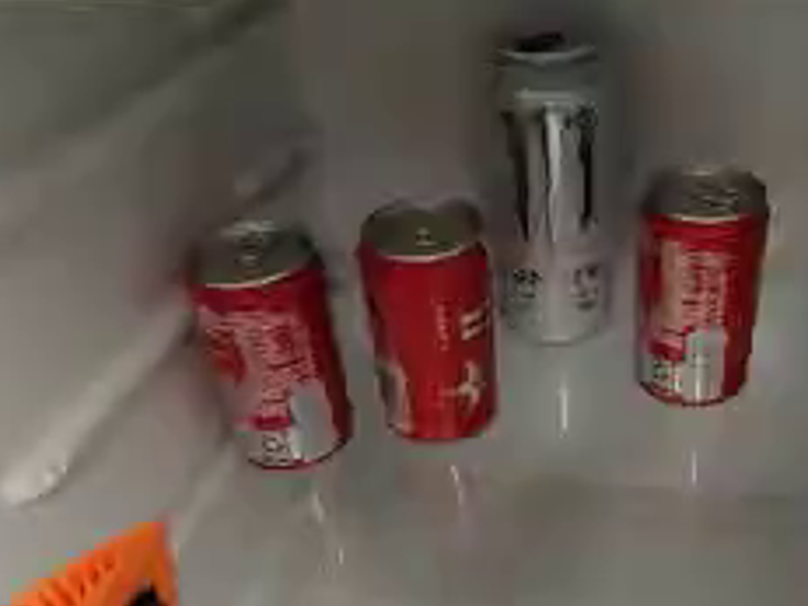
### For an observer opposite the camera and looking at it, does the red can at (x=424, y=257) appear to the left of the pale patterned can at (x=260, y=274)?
yes

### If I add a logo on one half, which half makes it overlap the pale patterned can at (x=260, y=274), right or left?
left

